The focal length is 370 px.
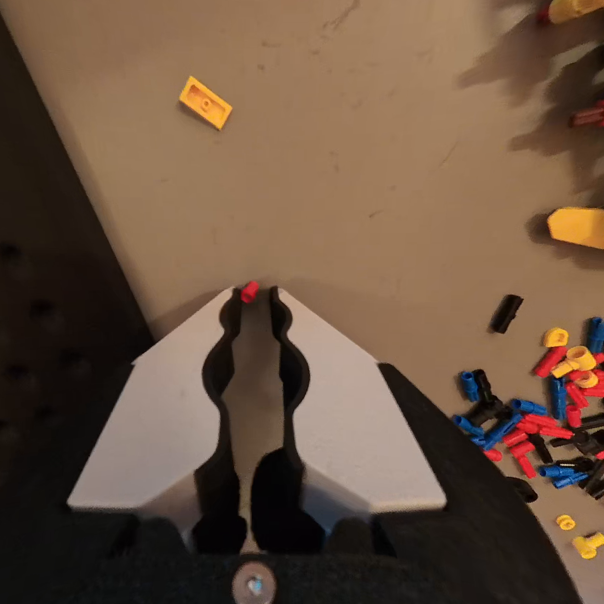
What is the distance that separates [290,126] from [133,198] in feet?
0.205

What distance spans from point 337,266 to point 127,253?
0.277ft

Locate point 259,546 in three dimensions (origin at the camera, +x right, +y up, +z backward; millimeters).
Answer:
(-26, -145, -206)

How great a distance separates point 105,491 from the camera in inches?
2.33

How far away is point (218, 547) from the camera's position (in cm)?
20.0

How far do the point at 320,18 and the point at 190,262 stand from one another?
9.1cm

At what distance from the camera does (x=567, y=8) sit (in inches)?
4.68

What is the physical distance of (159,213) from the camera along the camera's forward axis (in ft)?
0.456

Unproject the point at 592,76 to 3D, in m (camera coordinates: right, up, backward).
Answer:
(0.092, 0.072, -0.139)

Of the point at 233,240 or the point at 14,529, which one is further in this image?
the point at 233,240

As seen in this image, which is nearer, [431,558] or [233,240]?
[431,558]

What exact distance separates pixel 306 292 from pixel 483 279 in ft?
0.235

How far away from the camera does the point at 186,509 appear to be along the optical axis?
0.209 feet

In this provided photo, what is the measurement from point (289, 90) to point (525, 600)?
0.141 meters

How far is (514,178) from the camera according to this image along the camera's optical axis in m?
0.148

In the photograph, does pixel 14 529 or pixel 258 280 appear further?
pixel 258 280

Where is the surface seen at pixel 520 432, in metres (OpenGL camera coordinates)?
(0.102, -0.063, -0.186)

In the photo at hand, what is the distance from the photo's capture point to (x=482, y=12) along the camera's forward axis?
129mm

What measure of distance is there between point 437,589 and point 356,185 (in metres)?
0.124

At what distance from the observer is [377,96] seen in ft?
0.440

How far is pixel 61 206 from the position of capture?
0.121 meters
